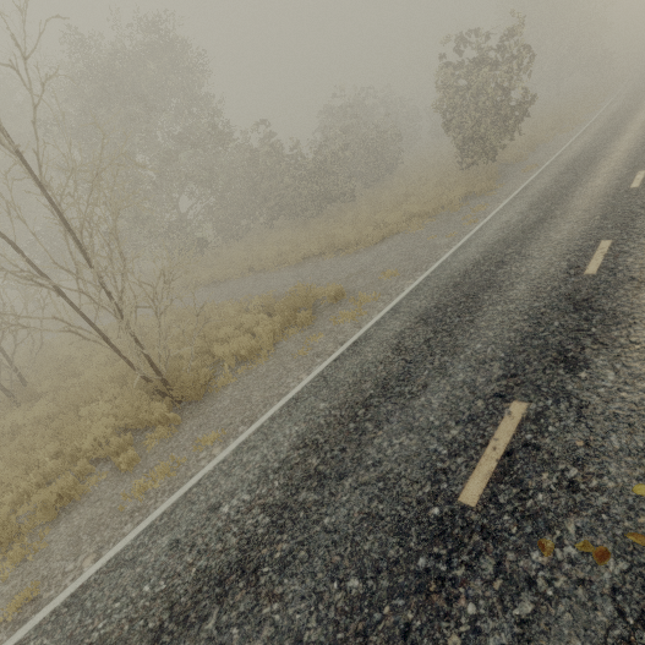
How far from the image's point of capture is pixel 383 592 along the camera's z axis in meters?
3.35

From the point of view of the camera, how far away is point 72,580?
517cm

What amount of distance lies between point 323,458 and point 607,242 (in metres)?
6.77

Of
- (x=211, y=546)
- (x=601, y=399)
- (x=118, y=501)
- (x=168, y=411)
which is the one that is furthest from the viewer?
(x=168, y=411)

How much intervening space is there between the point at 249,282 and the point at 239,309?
14.4 ft

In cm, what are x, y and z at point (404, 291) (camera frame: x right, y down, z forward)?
(193, -73, 900)

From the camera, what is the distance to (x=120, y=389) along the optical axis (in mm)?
10140

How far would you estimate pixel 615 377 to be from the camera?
4.36 metres

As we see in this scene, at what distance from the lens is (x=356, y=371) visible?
663 centimetres

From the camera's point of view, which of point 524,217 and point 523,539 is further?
point 524,217

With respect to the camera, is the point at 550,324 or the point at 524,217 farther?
the point at 524,217

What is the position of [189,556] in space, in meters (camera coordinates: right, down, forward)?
(-1.46, 2.57, 4.56)

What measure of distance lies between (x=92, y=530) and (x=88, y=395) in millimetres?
4839

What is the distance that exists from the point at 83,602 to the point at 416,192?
18724mm

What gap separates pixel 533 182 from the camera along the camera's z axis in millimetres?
13368

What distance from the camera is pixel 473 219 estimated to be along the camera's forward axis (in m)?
12.3

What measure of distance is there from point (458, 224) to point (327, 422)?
31.4 feet

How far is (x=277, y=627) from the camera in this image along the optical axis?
347 centimetres

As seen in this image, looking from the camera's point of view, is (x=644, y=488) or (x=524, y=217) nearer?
(x=644, y=488)

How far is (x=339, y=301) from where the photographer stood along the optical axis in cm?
1037

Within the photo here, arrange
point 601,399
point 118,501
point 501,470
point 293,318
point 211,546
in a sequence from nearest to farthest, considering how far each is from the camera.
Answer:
1. point 501,470
2. point 601,399
3. point 211,546
4. point 118,501
5. point 293,318

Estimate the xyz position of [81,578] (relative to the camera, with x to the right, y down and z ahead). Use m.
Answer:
(-2.84, 3.01, 4.99)

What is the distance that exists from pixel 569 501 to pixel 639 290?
3.97 metres
